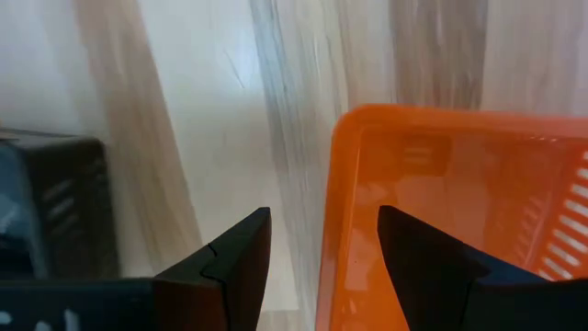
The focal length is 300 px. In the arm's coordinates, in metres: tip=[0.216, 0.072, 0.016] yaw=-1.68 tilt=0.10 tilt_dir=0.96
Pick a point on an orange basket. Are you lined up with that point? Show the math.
Orange basket: at (482, 171)
Where the gripper would land: (324, 190)
Offset right in the image: about 0.070 m
Offset up in the image: about 0.010 m
Image right, in the arm's axes = (cos(yaw), sin(yaw)) = (cos(-1.68), sin(-1.68)) = (-0.109, -0.994)
Image up, in the arm's axes = (-sin(yaw), cos(yaw)) = (0.994, -0.109)
Move = offset right * image right + offset up * image up = 0.070 * (-0.109, -0.994) + 0.010 * (0.994, -0.109) = (0.002, -0.071) m
New position = tip + move = (0.216, 0.072) + (0.002, -0.071) = (0.218, 0.001) m
Distance to move = sqrt(0.002^2 + (-0.071)^2) = 0.071 m
Lined up (within 0.02 m)? 0.071 >= 0.02, so no
